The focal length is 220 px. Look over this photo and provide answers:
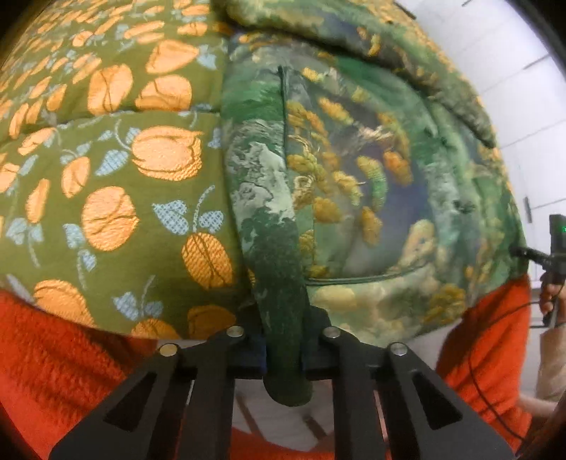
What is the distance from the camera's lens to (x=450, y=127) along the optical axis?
0.246 metres

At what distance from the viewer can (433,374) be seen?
0.048 metres

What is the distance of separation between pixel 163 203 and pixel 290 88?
0.337 ft

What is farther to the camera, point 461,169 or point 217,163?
point 461,169

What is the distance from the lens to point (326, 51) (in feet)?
0.575

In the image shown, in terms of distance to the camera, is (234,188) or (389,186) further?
(389,186)

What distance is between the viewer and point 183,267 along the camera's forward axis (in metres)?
0.104

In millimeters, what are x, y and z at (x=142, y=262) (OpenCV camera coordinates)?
(-72, 15, 97)

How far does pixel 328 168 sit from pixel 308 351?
0.105 meters

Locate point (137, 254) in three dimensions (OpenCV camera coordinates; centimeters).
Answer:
(-7.4, 1.1, 9.6)

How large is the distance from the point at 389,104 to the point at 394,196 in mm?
119

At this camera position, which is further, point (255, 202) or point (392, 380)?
point (255, 202)

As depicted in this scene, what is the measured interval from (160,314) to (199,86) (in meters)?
0.165

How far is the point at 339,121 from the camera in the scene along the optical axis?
5.62 inches

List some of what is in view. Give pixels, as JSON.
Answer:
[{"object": "orange-red knitted cloth", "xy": [53, 354]}, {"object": "pale wall", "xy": [513, 71]}]

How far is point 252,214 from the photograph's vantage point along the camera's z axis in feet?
0.305

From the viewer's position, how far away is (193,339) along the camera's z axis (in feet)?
0.344

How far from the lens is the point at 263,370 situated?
0.065m
